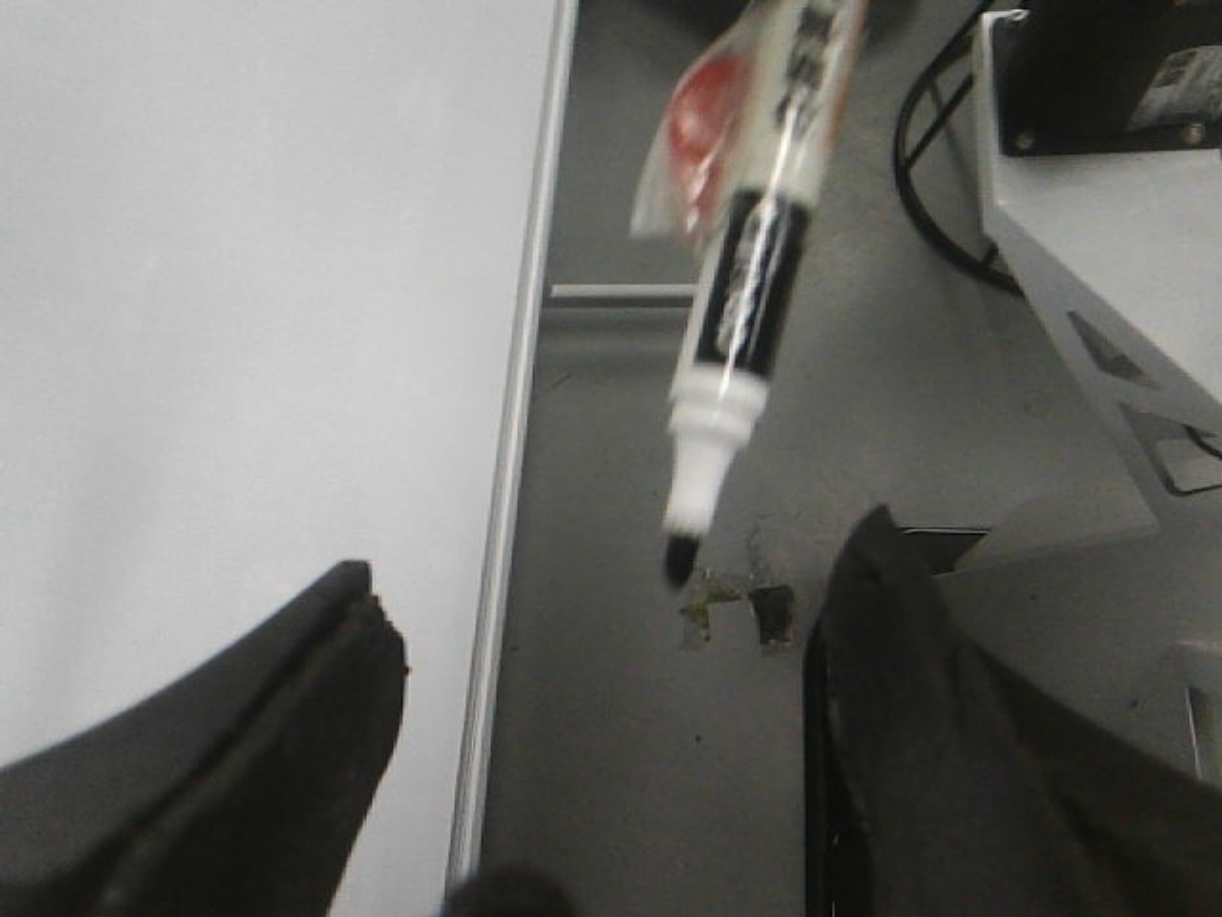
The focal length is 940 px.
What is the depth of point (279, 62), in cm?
42.3
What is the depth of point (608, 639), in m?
1.058
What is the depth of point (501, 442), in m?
0.484
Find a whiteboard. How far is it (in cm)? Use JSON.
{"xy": [270, 199], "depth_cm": 40.6}
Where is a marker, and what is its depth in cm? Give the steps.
Position in the image: (808, 37)
Endpoints: (700, 277), (789, 298)
Apparent size = √((789 - 700)² + (298 - 277)²) = 91 px
True size ≈ 1.5 cm
Depth = focal length × true size / apparent size = 940 × 1.5 / 91 = 15.5 cm
